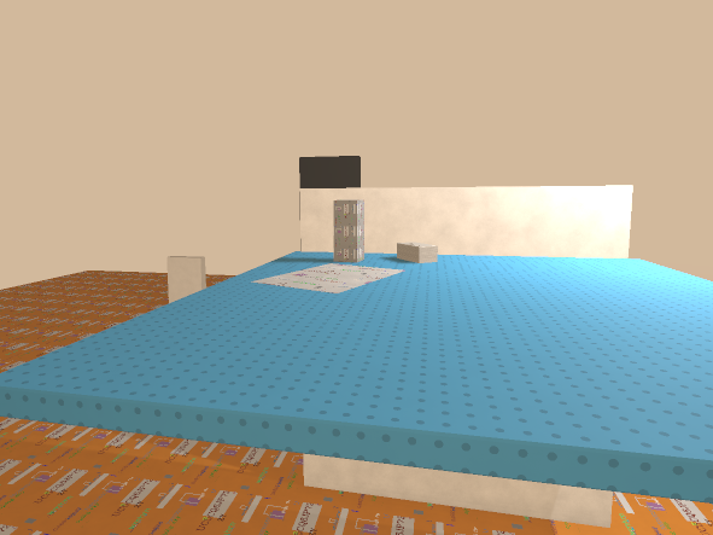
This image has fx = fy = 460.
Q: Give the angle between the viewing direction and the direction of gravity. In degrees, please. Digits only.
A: 81
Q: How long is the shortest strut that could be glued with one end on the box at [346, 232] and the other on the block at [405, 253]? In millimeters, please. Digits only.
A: 96
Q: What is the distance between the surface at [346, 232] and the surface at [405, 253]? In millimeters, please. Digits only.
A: 173
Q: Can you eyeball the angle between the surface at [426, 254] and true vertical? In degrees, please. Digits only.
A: 0
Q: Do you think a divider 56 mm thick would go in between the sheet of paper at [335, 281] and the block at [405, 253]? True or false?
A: true
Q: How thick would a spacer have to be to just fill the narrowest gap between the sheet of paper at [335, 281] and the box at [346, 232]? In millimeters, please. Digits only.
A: 34
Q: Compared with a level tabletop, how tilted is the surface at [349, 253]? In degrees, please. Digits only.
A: 90
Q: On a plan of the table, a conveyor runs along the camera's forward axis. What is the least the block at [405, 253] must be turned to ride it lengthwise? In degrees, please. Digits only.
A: 27
